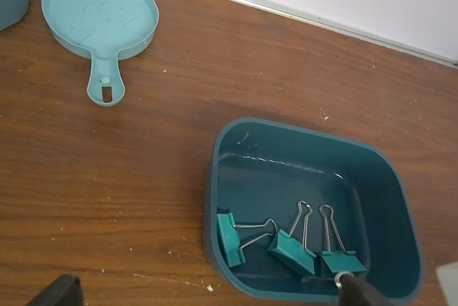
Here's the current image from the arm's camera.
If a robot asked for the rightmost of the teal binder clip at (292,251) and the light-teal dustpan at (103,22) picked the teal binder clip at (292,251), did it make a mistake?
(a) no (b) yes
(a)
Mirror this picture across its vertical midline: is the light-teal dustpan at (103,22) now left or right of centre?
(a) right (b) left
(a)
In a left-right flipped copy of this image, is the gripper to the left or right of the teal binder clip at (292,251)?
(a) right (b) left
(a)
